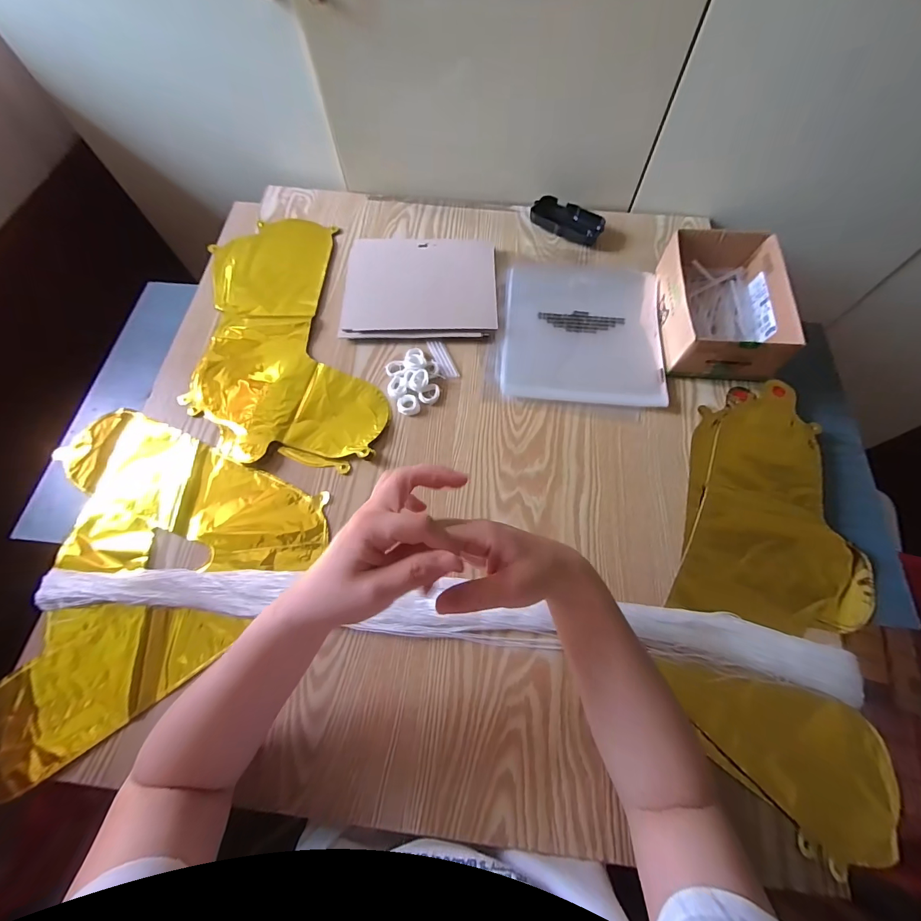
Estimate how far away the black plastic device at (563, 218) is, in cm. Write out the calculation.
Opposite edges: (532, 205), (600, 234)
Physical size ~ 11.4 cm
Size in the image = sqrt((600 - 532)**2 + (234 - 205)**2) = 74 px
Focal length ~ 390 px
Depth = focal length * physical size / size in the image = 390 * 11.4 / 74 = 60.1 cm
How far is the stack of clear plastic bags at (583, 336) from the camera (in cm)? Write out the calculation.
Opposite edges: (500, 342), (661, 343)
Physical size ~ 21.4 cm
Size in the image = sqrt((661 - 500)**2 + (343 - 342)**2) = 161 px
Depth = focal length * physical size / size in the image = 390 * 21.4 / 161 = 51.8 cm
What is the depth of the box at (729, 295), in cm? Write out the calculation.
Opposite edges: (729, 231), (729, 380)
Physical size ~ 19.0 cm
Size in the image = 380 - 231 = 149 px
Depth = focal length * physical size / size in the image = 390 * 19.0 / 149 = 49.7 cm
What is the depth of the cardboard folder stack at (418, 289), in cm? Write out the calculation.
Opposite edges: (344, 289), (496, 287)
Physical size ~ 21.2 cm
Size in the image = sqrt((496 - 344)**2 + (289 - 287)**2) = 152 px
Depth = focal length * physical size / size in the image = 390 * 21.2 / 152 = 54.4 cm
